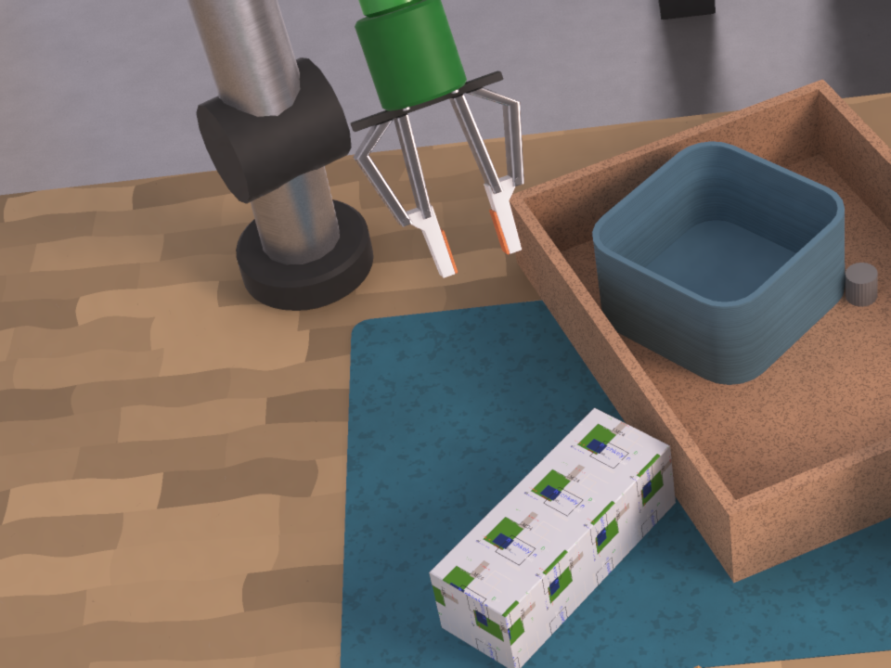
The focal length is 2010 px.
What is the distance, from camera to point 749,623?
143.4 centimetres

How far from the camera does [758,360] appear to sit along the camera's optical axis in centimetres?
159.0

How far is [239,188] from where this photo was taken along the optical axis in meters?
1.66

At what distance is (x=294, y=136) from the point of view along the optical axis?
1633mm

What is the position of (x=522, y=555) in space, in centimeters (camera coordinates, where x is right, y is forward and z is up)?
(5.5, 142.3, -15.6)

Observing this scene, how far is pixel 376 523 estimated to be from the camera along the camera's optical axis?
1551 mm

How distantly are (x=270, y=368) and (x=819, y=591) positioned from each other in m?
0.51

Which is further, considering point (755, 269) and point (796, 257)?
point (755, 269)

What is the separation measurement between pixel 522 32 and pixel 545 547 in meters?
1.80

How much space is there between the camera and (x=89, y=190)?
6.239ft

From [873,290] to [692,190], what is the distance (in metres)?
0.18

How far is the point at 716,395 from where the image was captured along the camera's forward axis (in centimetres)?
159.3

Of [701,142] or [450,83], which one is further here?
[701,142]

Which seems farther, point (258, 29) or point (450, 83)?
point (258, 29)

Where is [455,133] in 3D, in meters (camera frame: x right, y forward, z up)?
(0.014, 2.957, 0.295)

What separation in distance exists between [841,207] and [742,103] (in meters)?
1.33

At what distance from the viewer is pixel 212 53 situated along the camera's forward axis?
5.261 ft
